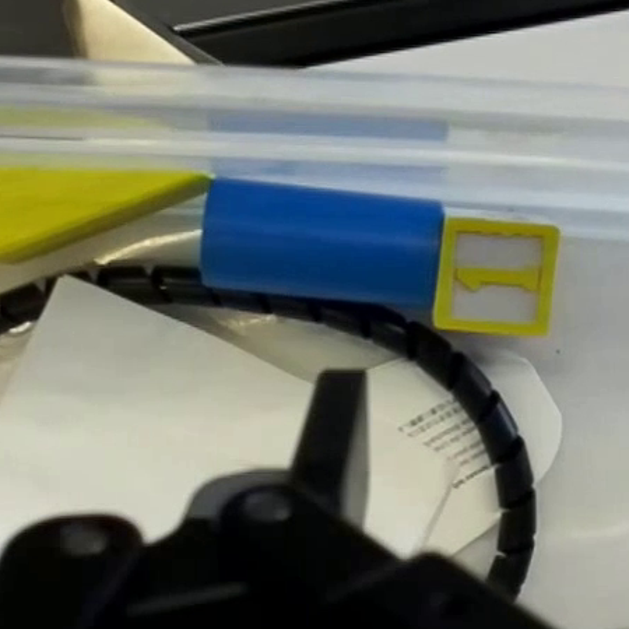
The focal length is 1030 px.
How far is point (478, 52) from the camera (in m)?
0.287
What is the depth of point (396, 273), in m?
0.261
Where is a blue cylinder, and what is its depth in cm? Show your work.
Position in the image: (319, 243)
Edge pixels: (203, 231), (438, 257)
Span in pixels = √((438 - 203)² + (257 - 231)²) = 236 px
Real span ≈ 5.9 cm
Depth = focal length × real span / span in pixels = 1030 × 5.9 / 236 = 25.8 cm
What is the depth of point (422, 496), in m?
0.295
